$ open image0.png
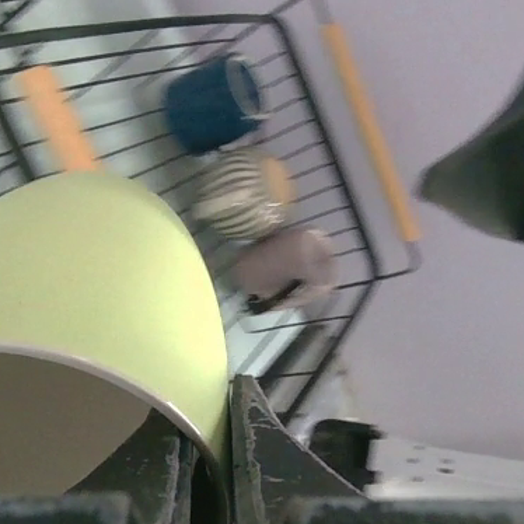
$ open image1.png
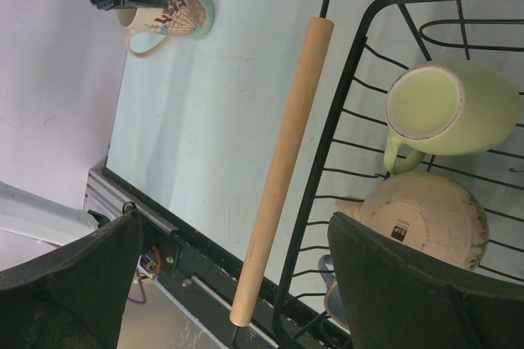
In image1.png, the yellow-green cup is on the right.
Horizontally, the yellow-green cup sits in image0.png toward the left.
